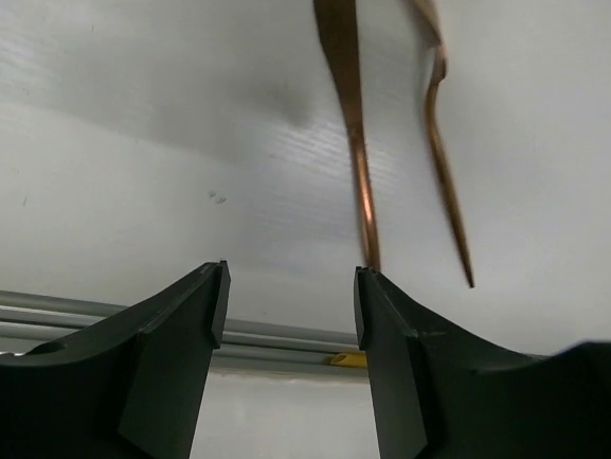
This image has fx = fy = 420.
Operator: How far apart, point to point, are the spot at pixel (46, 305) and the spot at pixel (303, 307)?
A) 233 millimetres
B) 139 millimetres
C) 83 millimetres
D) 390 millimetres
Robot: B
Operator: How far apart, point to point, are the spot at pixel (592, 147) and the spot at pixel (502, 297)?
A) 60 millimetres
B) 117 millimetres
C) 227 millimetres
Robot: B
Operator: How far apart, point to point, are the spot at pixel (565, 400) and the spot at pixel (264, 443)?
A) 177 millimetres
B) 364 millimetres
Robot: B
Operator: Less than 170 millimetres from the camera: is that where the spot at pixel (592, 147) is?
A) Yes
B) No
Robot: B
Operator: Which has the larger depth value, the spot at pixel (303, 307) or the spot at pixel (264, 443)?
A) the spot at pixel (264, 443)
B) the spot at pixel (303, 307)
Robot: A
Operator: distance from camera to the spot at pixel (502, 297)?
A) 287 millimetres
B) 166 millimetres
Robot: A
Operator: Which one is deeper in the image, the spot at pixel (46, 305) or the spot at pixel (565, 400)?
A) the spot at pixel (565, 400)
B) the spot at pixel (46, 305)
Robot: B
